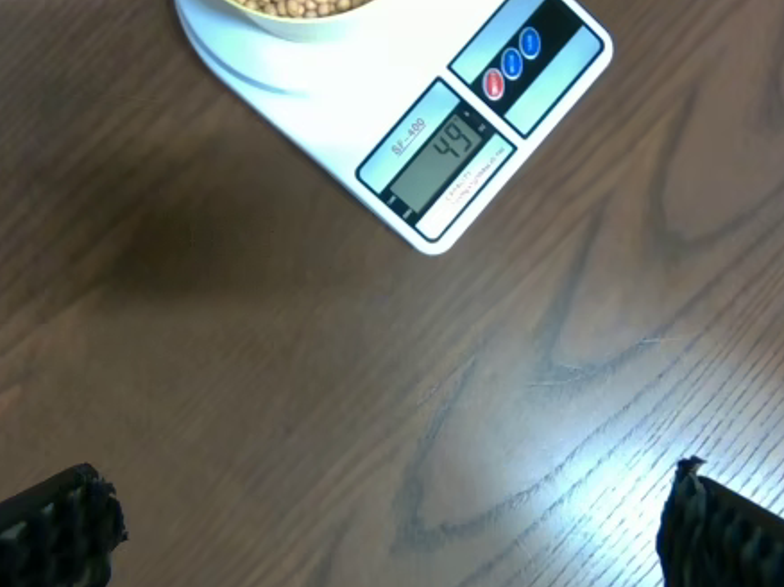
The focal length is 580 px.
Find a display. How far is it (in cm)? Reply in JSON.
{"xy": [453, 142], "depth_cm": 29.9}
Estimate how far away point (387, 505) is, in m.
0.308
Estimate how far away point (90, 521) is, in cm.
9.4
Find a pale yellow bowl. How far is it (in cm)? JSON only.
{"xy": [330, 27], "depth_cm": 25.3}
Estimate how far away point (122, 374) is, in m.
0.312
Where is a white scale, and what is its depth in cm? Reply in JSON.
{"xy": [421, 104], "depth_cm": 29.7}
